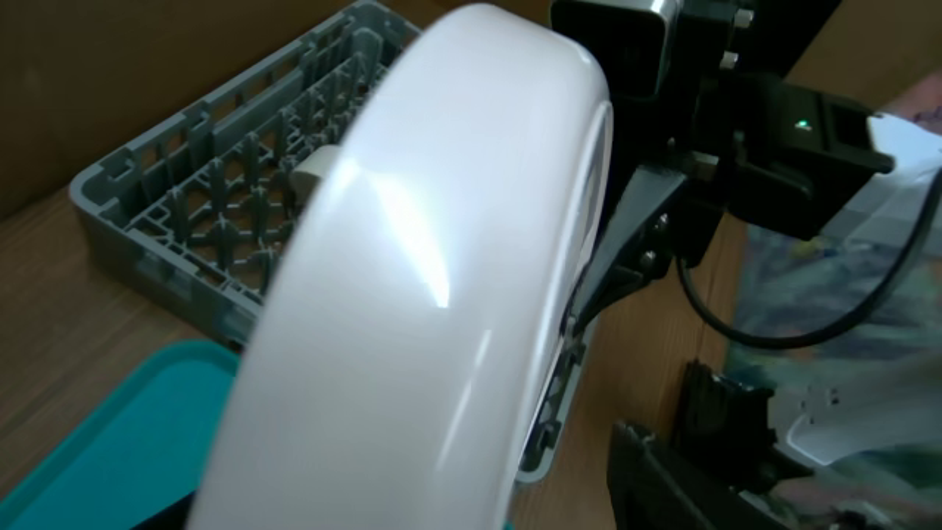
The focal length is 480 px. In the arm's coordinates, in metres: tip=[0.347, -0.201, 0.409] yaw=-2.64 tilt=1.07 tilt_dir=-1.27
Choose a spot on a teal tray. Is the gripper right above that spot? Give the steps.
Teal tray: at (122, 468)
Going straight down, the gripper lands: below the picture
Gap right in the picture ≈ -0.157 m
Gap up in the picture ≈ 0.050 m
Picture right, in the arm's axes = (cos(yaw), sin(yaw)) = (cos(-2.64), sin(-2.64)) = (-0.877, -0.481)
Picture up, in the arm's axes = (-sin(yaw), cos(yaw)) = (0.481, -0.877)
Move = gap right × picture right + gap up × picture up = -0.157 × (-0.877, -0.481) + 0.050 × (0.481, -0.877) = (0.162, 0.032) m
Goal = tip + move = (0.347, -0.201) + (0.162, 0.032) = (0.509, -0.169) m
Distance to move = √(0.162² + 0.032²) = 0.165 m
Lined up (within 0.02 m)? 0.165 ≥ 0.02, so no
